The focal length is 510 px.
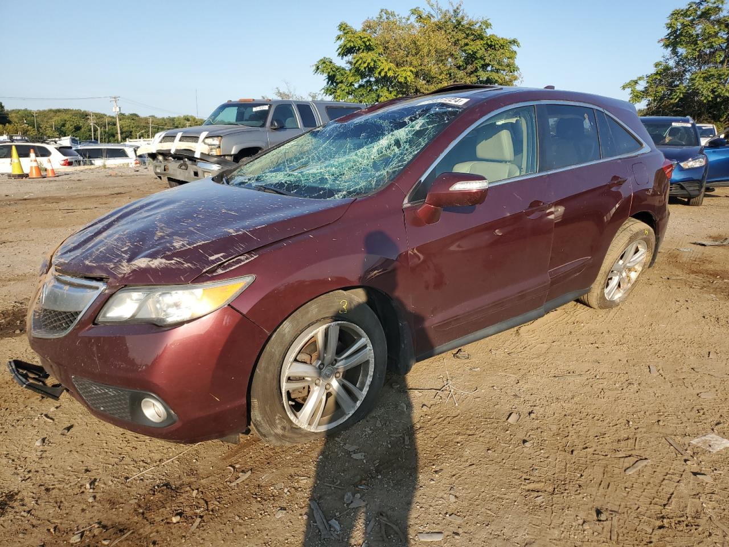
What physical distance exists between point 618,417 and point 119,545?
2470mm

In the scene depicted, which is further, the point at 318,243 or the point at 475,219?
the point at 475,219

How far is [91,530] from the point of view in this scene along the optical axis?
2.00 m

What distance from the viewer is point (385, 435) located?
260 centimetres

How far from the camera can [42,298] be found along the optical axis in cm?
241

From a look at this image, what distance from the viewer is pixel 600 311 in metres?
4.20

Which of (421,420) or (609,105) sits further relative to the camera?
(609,105)

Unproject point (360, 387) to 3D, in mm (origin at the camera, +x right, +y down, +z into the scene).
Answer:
(-22, 584, 2602)

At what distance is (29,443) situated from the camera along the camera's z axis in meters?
2.51

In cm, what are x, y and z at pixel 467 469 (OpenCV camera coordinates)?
(47, 90, 234)

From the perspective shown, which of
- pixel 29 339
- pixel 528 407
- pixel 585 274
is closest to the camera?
pixel 29 339

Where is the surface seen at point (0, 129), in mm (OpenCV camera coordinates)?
(-43315, -17102, 60469)

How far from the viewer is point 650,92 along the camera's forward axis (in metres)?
28.1

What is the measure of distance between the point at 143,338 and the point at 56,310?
0.57 m

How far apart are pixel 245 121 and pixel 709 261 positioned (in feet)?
25.2

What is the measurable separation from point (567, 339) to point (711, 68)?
30062 millimetres

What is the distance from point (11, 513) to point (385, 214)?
206cm

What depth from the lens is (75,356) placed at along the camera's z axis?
6.98ft

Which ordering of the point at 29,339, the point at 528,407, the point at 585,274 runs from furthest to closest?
the point at 585,274, the point at 528,407, the point at 29,339

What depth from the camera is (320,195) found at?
2.71 m

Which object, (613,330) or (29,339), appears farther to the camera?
(613,330)

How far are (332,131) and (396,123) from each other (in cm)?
60

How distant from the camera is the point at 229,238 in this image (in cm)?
227
